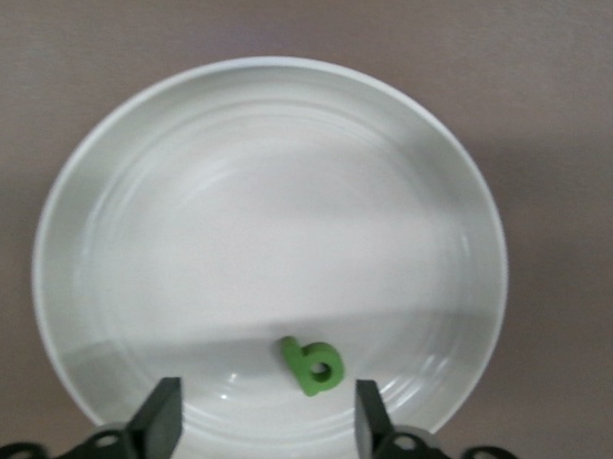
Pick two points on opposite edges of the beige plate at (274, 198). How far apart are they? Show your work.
Physical span ≈ 19.6 cm
Edges: (67, 391), (468, 156)
Span in the image = √((468 - 67)² + (391 - 156)²) = 465 px
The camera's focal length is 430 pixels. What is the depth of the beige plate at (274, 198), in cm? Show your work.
Depth = focal length · physical span / span in the image = 430 · 19.6 / 465 = 18.1 cm
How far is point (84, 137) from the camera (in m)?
0.182
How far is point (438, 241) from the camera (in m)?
0.191
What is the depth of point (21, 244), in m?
0.194
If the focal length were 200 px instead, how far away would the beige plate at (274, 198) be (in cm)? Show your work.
Depth = focal length · physical span / span in the image = 200 · 19.6 / 465 = 8.4 cm
